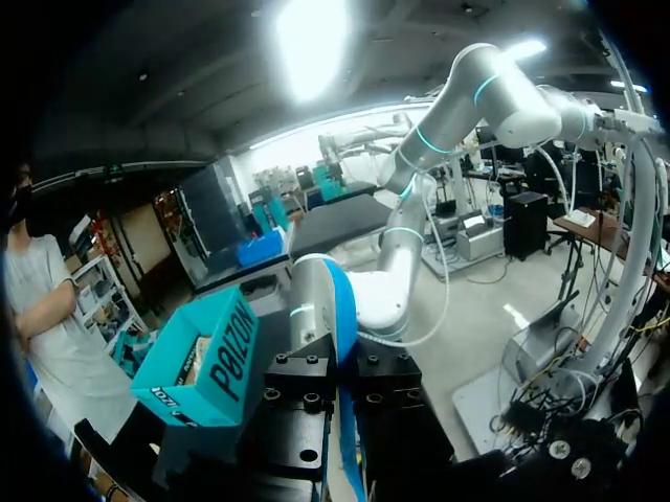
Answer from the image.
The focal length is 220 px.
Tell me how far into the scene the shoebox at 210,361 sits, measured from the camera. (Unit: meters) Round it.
roughly 0.4 m

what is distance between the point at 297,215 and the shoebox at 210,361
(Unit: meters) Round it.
roughly 2.1 m

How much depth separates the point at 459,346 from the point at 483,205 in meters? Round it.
roughly 1.0 m

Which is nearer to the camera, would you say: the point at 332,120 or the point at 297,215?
the point at 297,215

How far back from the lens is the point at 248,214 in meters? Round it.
roughly 1.9 m

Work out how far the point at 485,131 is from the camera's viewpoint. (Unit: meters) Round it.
roughly 1.5 m

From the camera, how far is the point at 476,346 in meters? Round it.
roughly 1.1 m

